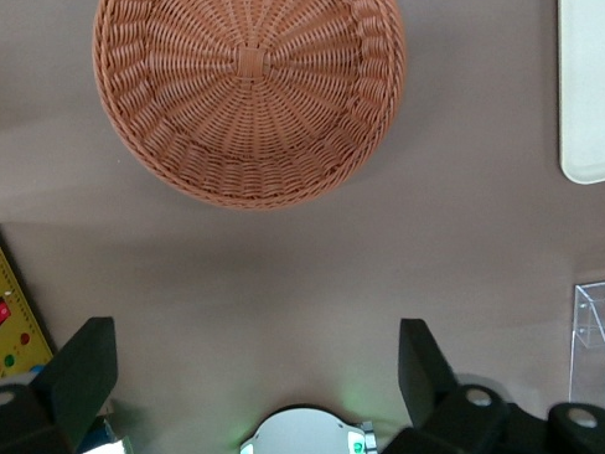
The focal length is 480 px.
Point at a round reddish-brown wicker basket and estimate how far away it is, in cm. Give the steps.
Position in the image: (248, 37)
Edges: (93, 51), (404, 51)
Size in the image = 404 - 93 = 311 px
True size ~ 28.6 cm
Distance from the camera = focal length * true size / size in the image = 480 * 28.6 / 311 = 44.1 cm
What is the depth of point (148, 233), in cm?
58.4
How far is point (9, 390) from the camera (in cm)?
10.8
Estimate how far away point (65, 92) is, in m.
0.51
